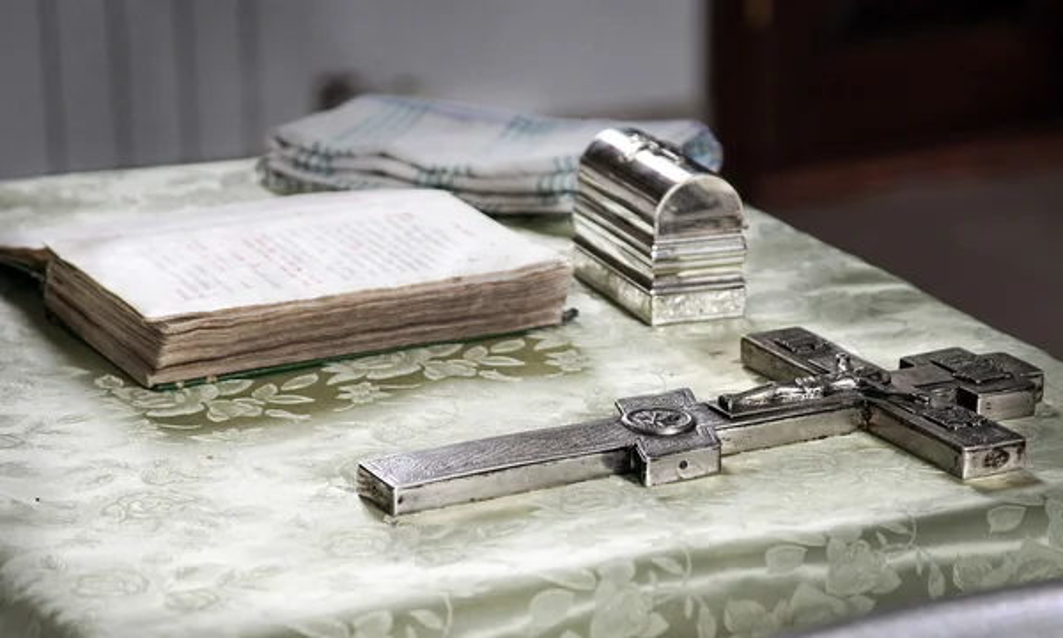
Prompt: farther from camera: the blue striped cloth at (450, 153) or the book page at (302, 254)?
Response: blue striped cloth

Prompt: What's the depth of the crucifix in this frame in m? Leave out the unit.
Response: 1.18

Prompt: how long the blue striped cloth at (450, 153) in real life
Report lengths in m. Leave out the unit.
Response: 0.25

Prompt: Please tell me the depth of the silver metal box as seen from the camera. Report lengths in m. Leave out the unit.
Response: 1.33

Prompt: Compute the real length of the book page at (302, 254). Report lengths in m. Leave out the unit.
Response: 0.23

